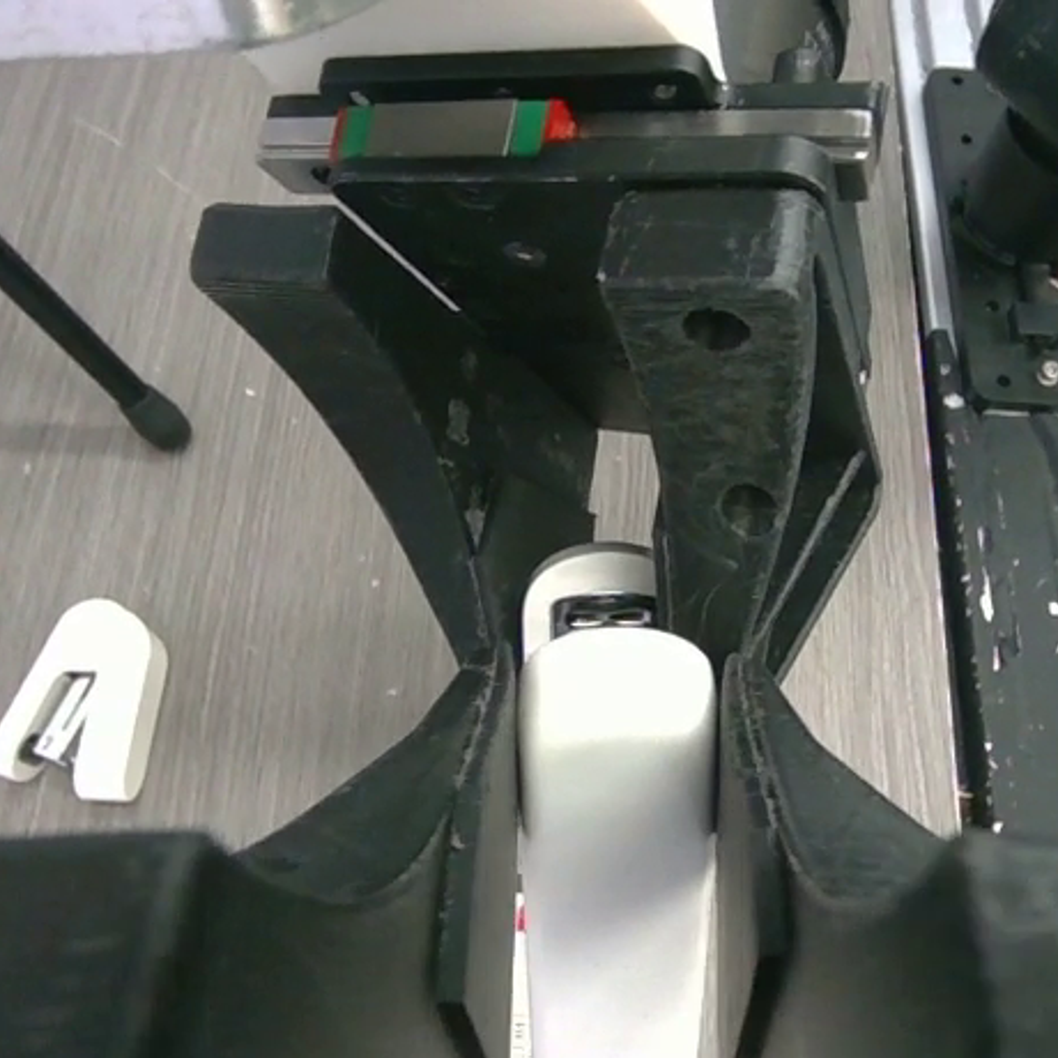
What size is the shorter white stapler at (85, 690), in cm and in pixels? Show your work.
Real size ≈ 5.8 cm
Edges: (65, 766), (109, 601)
Size in pixels = √((109 − 65)² + (766 − 601)²) = 171 px
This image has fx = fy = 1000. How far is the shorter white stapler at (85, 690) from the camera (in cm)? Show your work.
Depth = focal length × real size ÷ size in pixels = 1000 × 5.8 ÷ 171 = 33.9 cm
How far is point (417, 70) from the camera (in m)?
0.12
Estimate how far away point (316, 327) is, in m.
0.13
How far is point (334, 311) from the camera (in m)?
0.12
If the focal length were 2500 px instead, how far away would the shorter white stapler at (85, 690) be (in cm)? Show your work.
Depth = focal length × real size ÷ size in pixels = 2500 × 5.8 ÷ 171 = 84.8 cm
